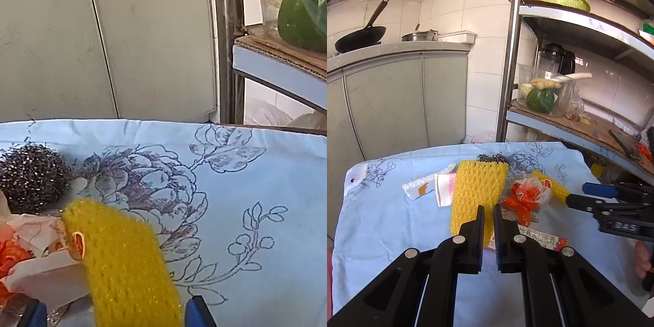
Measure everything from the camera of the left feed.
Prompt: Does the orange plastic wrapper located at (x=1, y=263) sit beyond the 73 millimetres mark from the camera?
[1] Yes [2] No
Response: [1] Yes

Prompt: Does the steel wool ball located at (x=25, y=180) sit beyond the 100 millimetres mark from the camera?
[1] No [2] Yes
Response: [2] Yes

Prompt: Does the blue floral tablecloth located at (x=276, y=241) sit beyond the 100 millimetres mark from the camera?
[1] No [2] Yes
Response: [2] Yes

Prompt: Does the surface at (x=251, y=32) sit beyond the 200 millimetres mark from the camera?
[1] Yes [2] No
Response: [1] Yes

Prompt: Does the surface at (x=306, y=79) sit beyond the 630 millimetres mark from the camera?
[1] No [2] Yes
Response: [1] No

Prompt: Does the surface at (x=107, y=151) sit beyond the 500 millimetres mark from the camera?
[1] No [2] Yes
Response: [1] No

